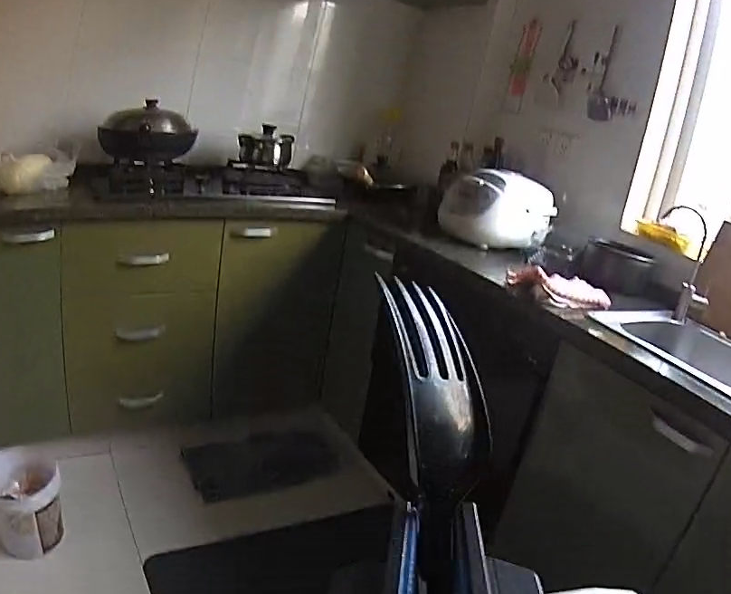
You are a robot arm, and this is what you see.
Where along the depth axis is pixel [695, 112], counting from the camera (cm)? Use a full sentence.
The camera sees pixel [695, 112] at a depth of 139.2 cm.

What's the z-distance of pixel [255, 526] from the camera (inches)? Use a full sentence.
Relative to the camera, pixel [255, 526] sits at a depth of 55.6 in.

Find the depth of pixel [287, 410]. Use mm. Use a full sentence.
In this image, the depth of pixel [287, 410] is roughly 1877 mm.

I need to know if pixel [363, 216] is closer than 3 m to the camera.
Yes.

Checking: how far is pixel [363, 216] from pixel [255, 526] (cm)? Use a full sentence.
The estimated distance from pixel [255, 526] to pixel [363, 216] is 93.4 cm.

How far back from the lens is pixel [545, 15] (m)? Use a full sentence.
Measured from the camera, pixel [545, 15] is 1.705 m away.

